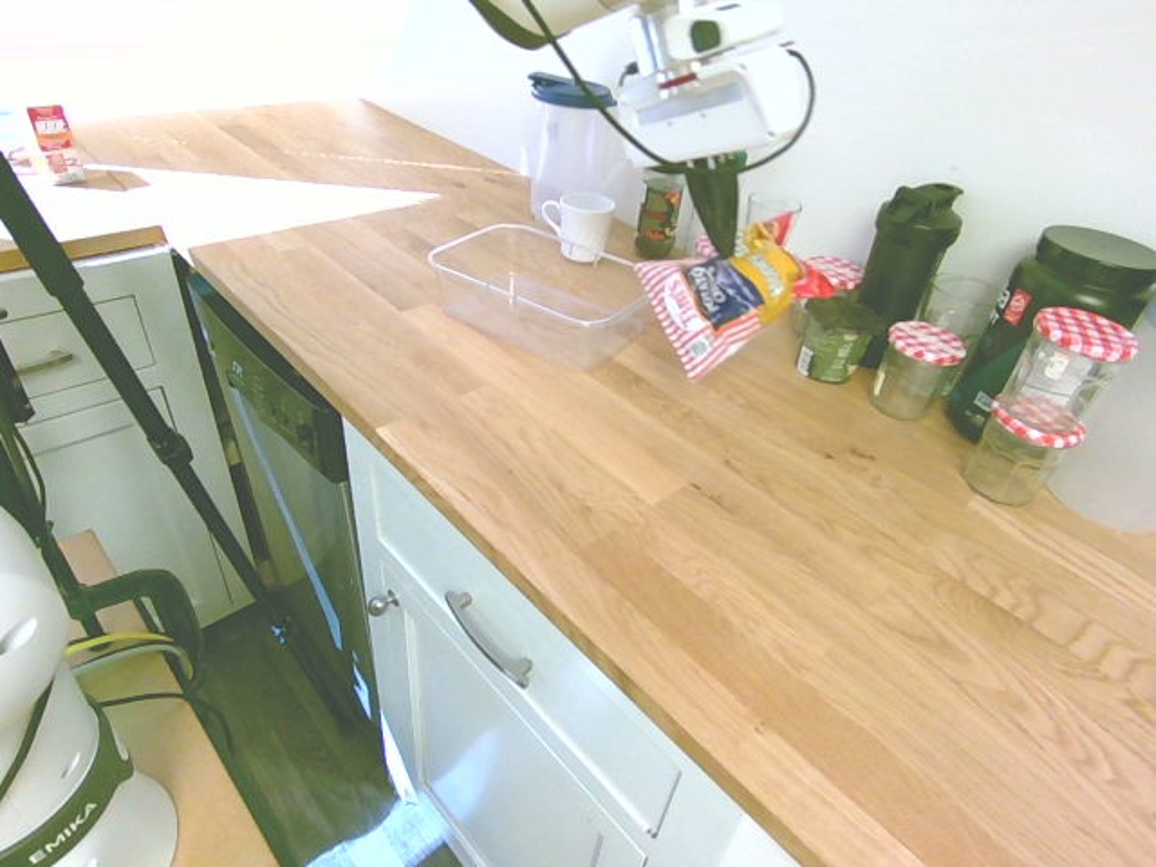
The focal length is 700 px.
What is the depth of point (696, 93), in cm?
62.8
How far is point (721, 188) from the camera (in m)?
0.668
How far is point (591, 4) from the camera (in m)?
0.547
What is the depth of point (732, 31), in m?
0.557
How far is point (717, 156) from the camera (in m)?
0.648
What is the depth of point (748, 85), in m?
0.571
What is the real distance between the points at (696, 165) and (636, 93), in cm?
9.3
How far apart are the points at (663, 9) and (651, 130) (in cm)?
11.7
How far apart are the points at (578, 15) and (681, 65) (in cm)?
10.7
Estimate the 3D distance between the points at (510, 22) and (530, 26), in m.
0.016
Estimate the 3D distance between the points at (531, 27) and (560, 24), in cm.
2.4
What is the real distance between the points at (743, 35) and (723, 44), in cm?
1.8
